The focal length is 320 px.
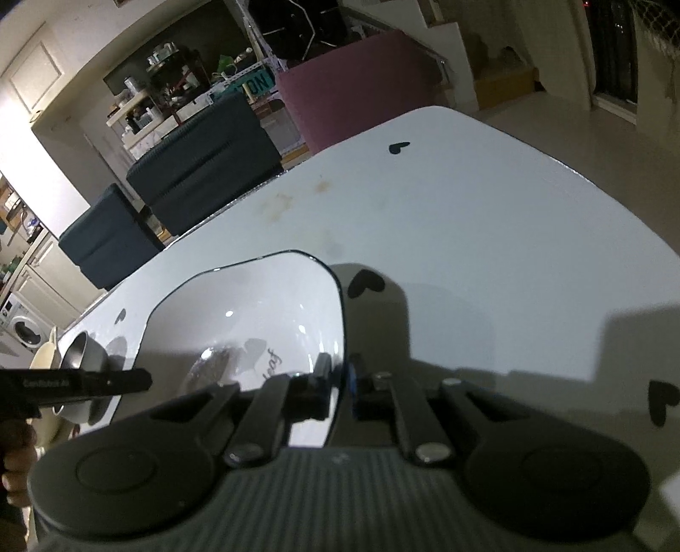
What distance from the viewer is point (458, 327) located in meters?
0.184

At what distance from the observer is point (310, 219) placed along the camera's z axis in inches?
12.42

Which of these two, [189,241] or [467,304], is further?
[189,241]

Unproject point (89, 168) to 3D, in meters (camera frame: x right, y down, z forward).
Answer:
(-1.767, -0.843, 1.558)

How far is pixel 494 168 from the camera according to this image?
259mm

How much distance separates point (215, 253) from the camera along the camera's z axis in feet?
1.149

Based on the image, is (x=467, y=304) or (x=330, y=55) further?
(x=330, y=55)

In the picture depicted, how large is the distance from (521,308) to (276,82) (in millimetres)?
1694

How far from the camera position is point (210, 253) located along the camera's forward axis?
356 millimetres

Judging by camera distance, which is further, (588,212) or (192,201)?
(192,201)

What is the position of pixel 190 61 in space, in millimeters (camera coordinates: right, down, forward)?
(-930, -1391, 1390)

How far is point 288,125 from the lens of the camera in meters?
1.732

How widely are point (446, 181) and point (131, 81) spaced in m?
2.025

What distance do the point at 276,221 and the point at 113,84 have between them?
2233 millimetres

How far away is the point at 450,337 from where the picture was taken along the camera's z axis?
0.597 feet

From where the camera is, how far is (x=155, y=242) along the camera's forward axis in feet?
2.649

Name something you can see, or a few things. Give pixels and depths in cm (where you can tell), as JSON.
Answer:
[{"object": "plate", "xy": [247, 314], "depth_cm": 21.8}, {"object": "steel bowl", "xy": [85, 357]}, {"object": "cream bowl", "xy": [45, 361]}]

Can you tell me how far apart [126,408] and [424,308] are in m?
0.239
